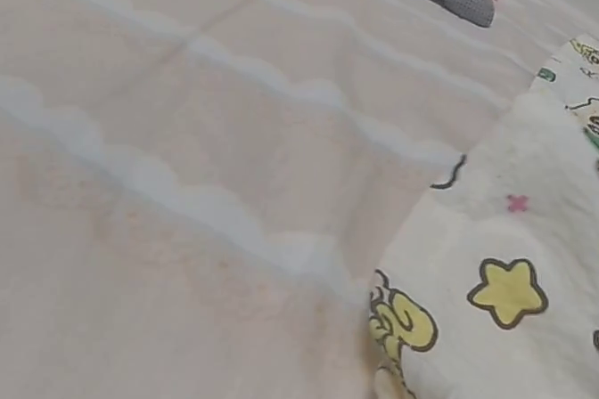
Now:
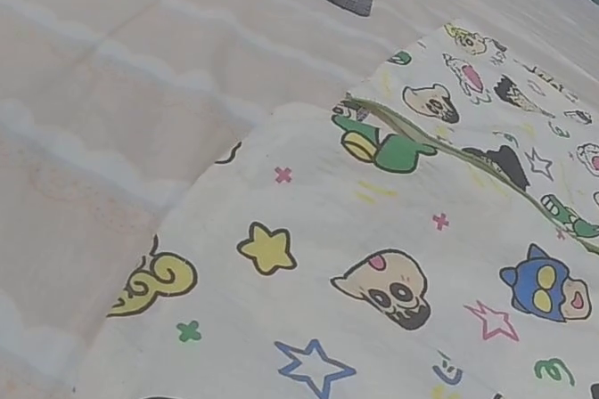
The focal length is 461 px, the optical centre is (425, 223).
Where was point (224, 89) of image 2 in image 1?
[355, 105]
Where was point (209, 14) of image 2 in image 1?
[321, 13]
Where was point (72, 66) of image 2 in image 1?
[156, 65]
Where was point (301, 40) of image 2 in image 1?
[430, 50]
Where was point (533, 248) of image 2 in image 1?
out of view
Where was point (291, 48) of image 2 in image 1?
[421, 58]
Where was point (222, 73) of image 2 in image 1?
[349, 84]
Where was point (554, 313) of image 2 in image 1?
out of view
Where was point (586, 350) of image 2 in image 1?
out of view
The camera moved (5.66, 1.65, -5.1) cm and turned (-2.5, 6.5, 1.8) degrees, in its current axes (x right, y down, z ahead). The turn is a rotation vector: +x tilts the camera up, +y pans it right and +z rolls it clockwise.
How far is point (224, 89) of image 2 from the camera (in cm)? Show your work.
In image 1: (355, 105)
Lens distortion: too large to triangulate
Depth by eye: about 23.1 cm
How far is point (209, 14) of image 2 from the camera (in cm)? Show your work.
In image 1: (321, 13)
Lens distortion: too large to triangulate
Depth by eye: about 27.5 cm
